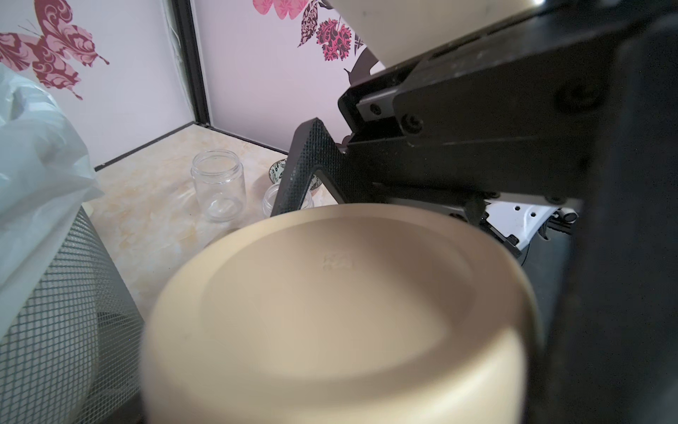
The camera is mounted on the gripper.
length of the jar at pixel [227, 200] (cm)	12.5
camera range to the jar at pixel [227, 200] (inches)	16.8
